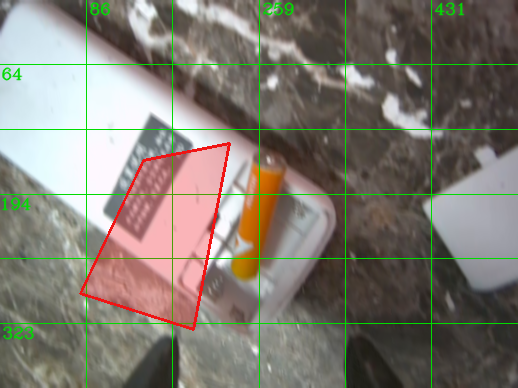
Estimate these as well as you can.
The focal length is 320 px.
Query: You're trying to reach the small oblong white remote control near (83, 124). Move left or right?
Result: Left
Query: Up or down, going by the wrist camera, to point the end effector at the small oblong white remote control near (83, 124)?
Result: Up
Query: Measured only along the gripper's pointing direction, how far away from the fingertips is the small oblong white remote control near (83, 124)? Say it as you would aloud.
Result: Four centimetres
